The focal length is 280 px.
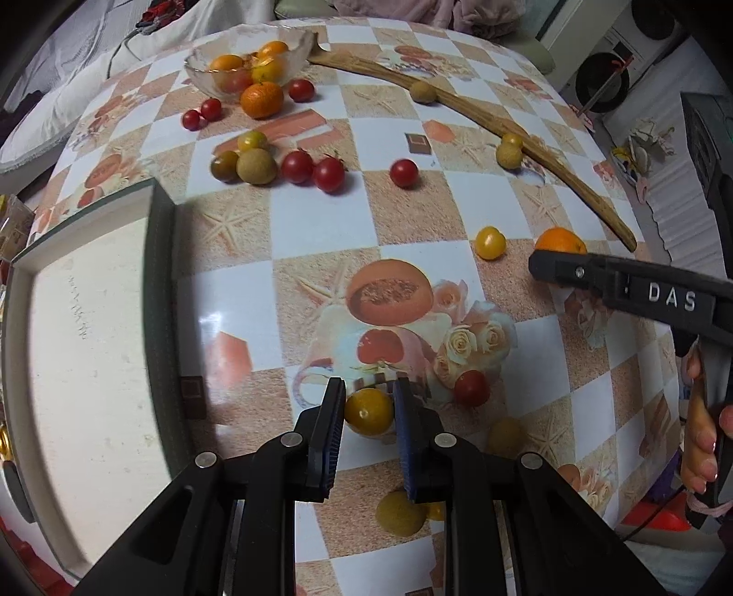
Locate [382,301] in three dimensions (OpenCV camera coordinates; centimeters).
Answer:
(0.8, -0.7, 16.7)

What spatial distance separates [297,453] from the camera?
0.244 ft

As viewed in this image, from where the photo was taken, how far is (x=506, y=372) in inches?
6.67

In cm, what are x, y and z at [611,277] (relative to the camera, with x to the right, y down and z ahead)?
(9.0, -1.3, 7.6)

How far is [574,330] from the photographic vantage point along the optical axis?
18.7 cm

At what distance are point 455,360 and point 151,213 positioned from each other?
0.687ft

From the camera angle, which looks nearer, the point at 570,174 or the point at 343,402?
the point at 343,402

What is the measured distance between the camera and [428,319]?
0.555 feet

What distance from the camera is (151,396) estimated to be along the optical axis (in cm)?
10.5

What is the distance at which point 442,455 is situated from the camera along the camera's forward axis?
7.2 centimetres

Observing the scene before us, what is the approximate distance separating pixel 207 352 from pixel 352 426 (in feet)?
0.312

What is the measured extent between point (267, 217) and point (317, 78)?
0.183 m

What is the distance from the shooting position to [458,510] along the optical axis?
0.172 feet

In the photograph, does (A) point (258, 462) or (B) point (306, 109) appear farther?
(B) point (306, 109)

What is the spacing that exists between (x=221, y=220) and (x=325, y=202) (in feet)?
0.235

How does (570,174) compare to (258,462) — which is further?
(570,174)

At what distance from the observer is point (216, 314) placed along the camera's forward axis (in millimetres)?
150
